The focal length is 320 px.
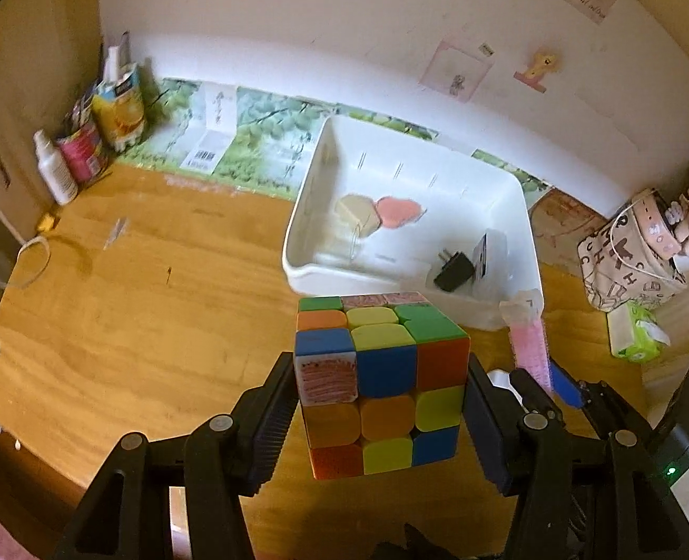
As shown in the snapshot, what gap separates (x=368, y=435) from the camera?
99 mm

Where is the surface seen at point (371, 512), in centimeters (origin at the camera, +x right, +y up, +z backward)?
(2.3, -25.1, -28.4)

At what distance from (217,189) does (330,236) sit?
17.5cm

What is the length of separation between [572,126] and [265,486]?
1.948 feet

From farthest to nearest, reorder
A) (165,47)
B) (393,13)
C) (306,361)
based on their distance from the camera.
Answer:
(165,47)
(393,13)
(306,361)

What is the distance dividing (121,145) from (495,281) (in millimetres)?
601

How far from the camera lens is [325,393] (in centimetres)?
9.4

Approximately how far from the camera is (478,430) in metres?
0.085

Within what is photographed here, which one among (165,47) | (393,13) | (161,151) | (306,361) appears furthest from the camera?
(161,151)

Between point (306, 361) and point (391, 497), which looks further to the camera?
point (391, 497)

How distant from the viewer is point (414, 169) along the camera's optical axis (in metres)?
0.468

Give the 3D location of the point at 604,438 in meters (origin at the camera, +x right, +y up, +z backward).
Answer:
(0.195, -0.123, -0.165)

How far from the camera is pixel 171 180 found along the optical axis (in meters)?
0.414

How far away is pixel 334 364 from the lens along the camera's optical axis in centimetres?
9.2

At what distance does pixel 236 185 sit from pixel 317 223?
0.433 feet

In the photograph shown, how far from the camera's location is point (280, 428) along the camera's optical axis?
0.304 feet

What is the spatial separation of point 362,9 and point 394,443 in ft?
1.336

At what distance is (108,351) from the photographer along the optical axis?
299 mm

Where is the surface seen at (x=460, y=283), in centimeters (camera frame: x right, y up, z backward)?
(15.3, -0.4, -41.0)

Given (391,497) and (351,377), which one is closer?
(351,377)

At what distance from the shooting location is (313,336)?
10.2 centimetres

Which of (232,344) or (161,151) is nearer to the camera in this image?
(232,344)

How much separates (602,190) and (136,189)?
75.2 cm
